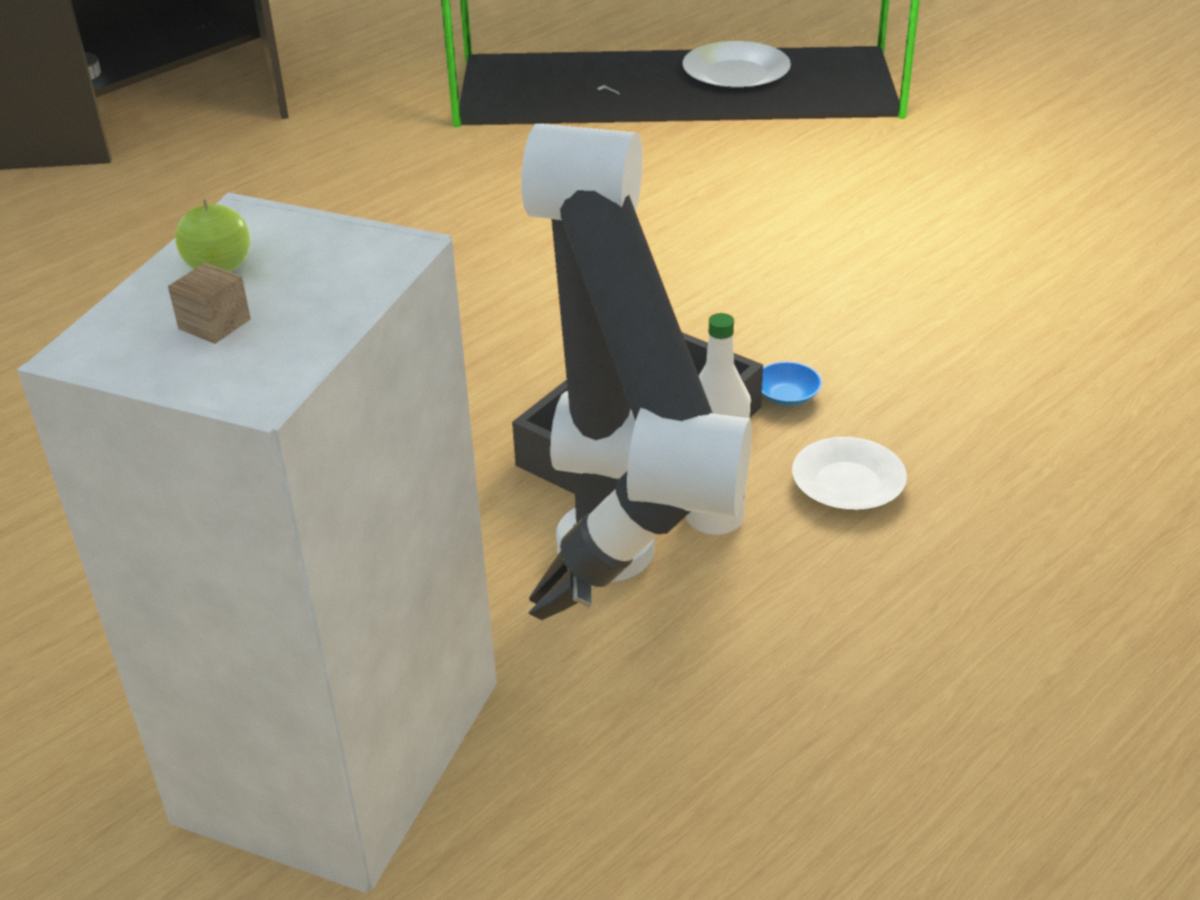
Query: What is the distance between the camera and the point at column 957, row 648? I need it in metres.
Result: 1.71 meters.
Query: How far does the bowl at column 790, row 383 sit from the plate at column 849, row 473? I need it in metres.
Result: 0.21 meters.
Query: distance camera the point at column 31, row 670
I need it in metres.
Result: 1.72 meters.
